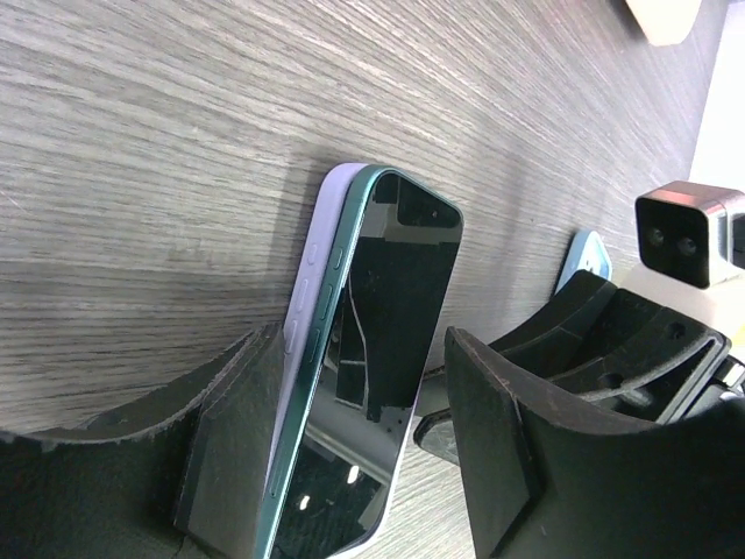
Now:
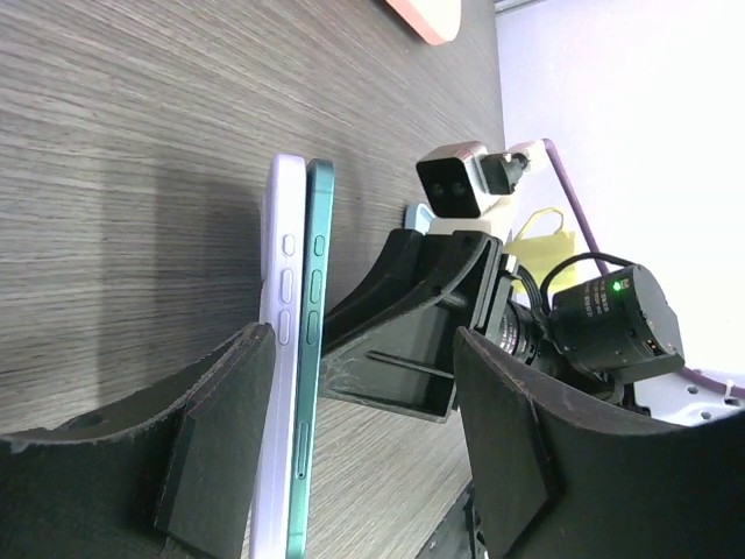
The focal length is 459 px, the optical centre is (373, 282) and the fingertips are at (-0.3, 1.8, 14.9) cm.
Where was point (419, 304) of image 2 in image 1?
[586, 392]
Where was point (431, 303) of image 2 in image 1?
[602, 395]
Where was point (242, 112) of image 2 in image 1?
[448, 123]
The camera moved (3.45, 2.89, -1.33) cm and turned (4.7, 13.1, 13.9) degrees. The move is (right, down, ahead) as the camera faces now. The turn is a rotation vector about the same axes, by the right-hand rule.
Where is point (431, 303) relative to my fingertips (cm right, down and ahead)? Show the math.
Match in image 1: (602, 395)
Lens distortion: small
Without the rotation = (602, 395) rotated by (-4.7, -13.1, -13.9) degrees = (509, 381)
Disparity in x = 509 − 431 = 78 px
Pixels from centre = 509 − 373 = 136 px
Depth = (focal length × move right − pixels from centre × move ahead) ÷ disparity = (459 × 3.45 − 136 × (-1.33)) ÷ 78 = (1583.55 − (-180.88)) ÷ 78 = 1764.43 ÷ 78 = 22.6 cm
Right of the camera = (x − centre x) × depth ÷ focal length = (431 − 373) × 22.6 ÷ 459 = 2.9 cm
Down from the camera = (y − centre y) × depth ÷ focal length = (303 − 282) × 22.6 ÷ 459 = 1.0 cm
From the fingertips = (right, down, depth) − fingertips = (2.9, 1.0, 22.6) − (-0.3, 1.8, 14.9) = (3.2, -0.8, 7.7) cm
If I closed now, would that point be between the fingertips? no
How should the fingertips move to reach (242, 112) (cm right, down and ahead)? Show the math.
Match in image 1: (448, 123)
Lens distortion: small
Without the rotation = (448, 123) rotated by (-4.7, -13.1, -13.9) degrees = (308, 164)
Disparity in x = 308 − 242 = 66 px
Pixels from centre = 308 − 373 = -65 px
Depth = (focal length × move right − pixels from centre × move ahead) ÷ disparity = (459 × 3.45 − (-65) × (-1.33)) ÷ 66 = (1583.55 − 86.45) ÷ 66 = 1497.1 ÷ 66 = 22.7 cm
Right of the camera = (x − centre x) × depth ÷ focal length = (242 − 373) × 22.7 ÷ 459 = -6.5 cm
Down from the camera = (y − centre y) × depth ÷ focal length = (112 − 282) × 22.7 ÷ 459 = -8.4 cm
From the fingertips = (right, down, depth) − fingertips = (-6.5, -8.4, 22.7) − (-0.3, 1.8, 14.9) = (-6.2, -10.2, 7.8) cm
If I closed now, would that point be between the fingertips? no
